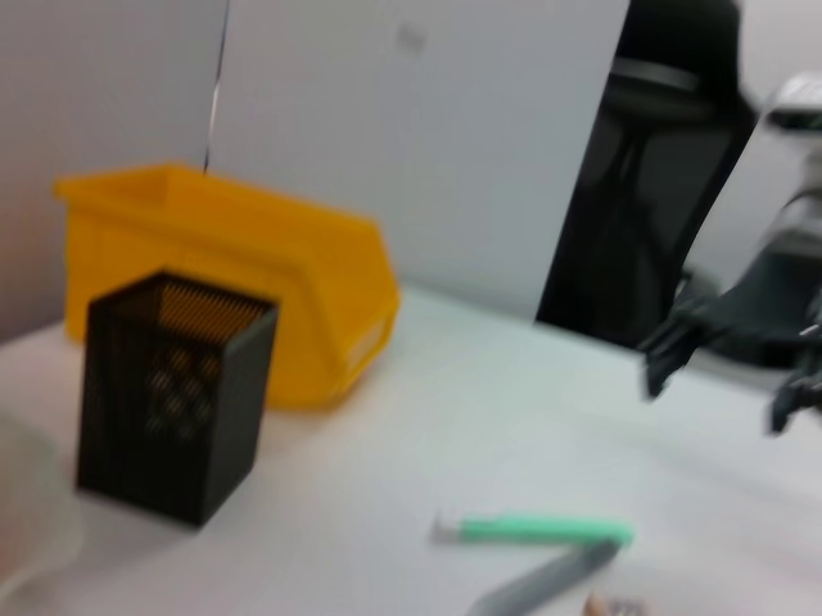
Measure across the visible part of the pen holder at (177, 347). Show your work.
True size ~ 14.3 cm
Opposite edges: (153, 511), (188, 280)
Size in the image = sqrt((188 - 153)**2 + (511 - 280)**2) = 234 px
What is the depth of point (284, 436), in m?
0.552
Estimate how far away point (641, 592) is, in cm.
47.0
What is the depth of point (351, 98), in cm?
82.0
